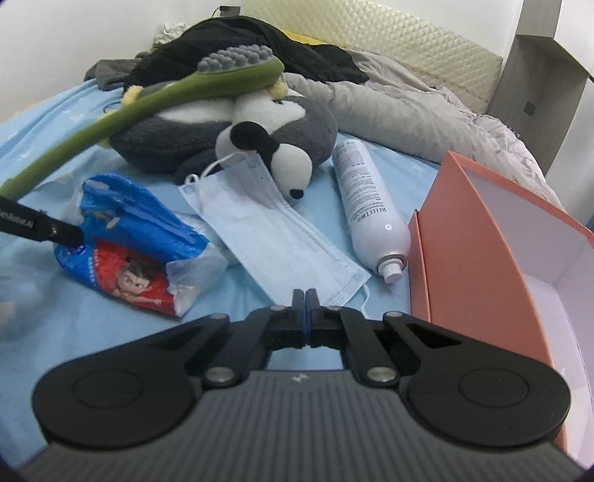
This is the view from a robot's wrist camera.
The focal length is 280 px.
At what distance from the camera does the orange box near <479, 237> appear? Use a full sentence.
From the lens, the orange box near <479, 237> is about 16.2 cm away.
From the camera, how far is point <171, 231>? Use a full sentence.
Relative to the camera, point <171, 231> sits at a depth of 18.4 cm.
How far back from the lens is the white spray can near <368, 211>? Use a full sentence.
The distance between the lens and the white spray can near <368, 211> is 26.7 cm.
Please determine how far apart the white spray can near <368, 211> and the orange box near <479, 237> are. Use a full sentence.
The straight-line distance between the white spray can near <368, 211> and the orange box near <479, 237> is 12.2 cm.
How far off is the bed near <238, 293> from whoever took this picture? Use a full sentence.
From the lens, the bed near <238, 293> is about 21.3 cm away.
Point <288, 159> — depth? Use a full sentence.
From the viewpoint of this photo, point <288, 159> is 27.5 cm away.
